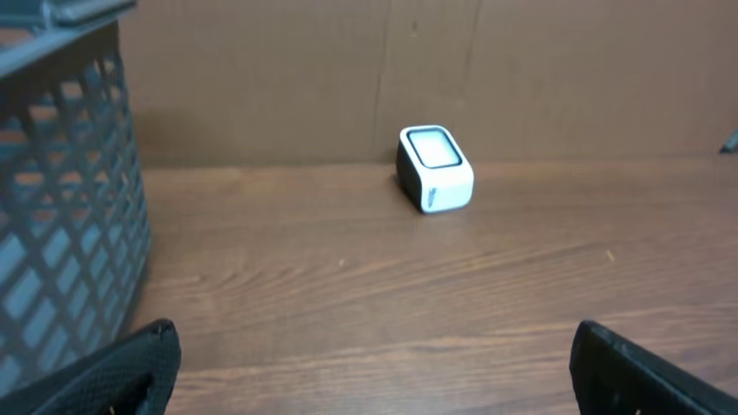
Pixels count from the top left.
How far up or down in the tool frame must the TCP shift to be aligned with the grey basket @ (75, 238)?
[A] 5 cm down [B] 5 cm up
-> A
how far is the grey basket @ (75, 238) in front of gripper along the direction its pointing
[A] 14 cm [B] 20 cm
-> A
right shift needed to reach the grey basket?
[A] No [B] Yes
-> A
